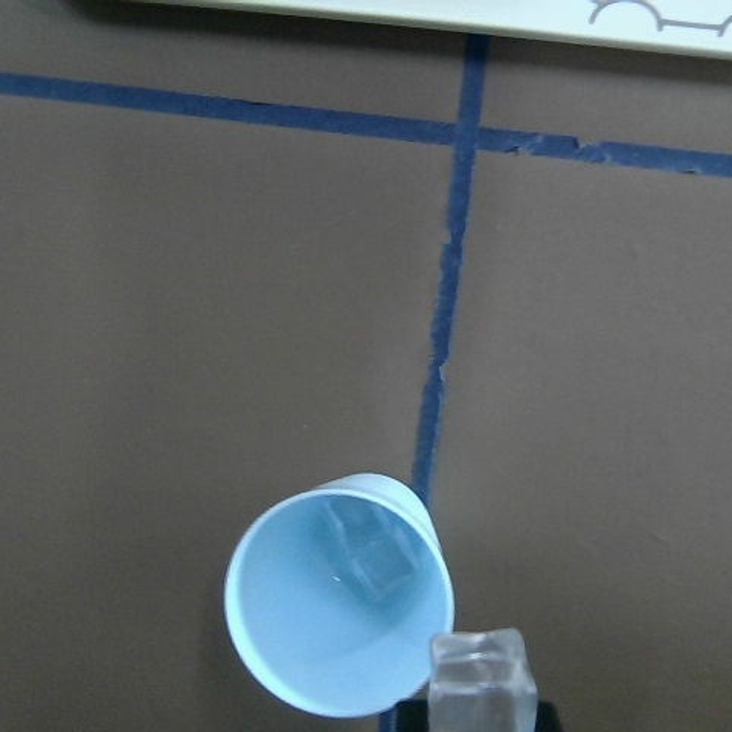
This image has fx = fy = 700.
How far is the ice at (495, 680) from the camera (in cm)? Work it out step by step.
Real size ≈ 2.2 cm
Opposite edges: (430, 680), (532, 680)
Size in pixels = 532 - 430 = 102 px
Depth = focal length * real size / size in pixels = 700 * 2.2 / 102 = 15.1 cm
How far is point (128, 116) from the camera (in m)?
0.317
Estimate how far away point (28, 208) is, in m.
0.322
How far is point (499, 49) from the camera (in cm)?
30.6
